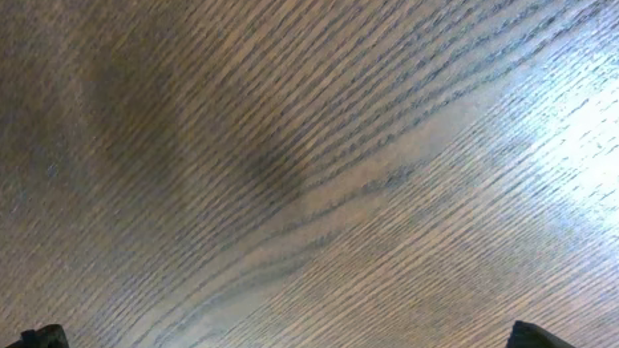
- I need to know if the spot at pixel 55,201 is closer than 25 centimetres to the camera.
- Yes.
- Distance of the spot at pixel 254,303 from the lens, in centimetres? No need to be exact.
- ~17 centimetres.
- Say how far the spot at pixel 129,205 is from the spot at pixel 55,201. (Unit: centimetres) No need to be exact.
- ~3 centimetres.
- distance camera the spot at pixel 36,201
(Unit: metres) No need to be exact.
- ~0.15 metres.
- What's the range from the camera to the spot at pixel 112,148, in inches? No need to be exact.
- ~6 inches.
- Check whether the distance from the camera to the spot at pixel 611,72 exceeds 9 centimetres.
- Yes.
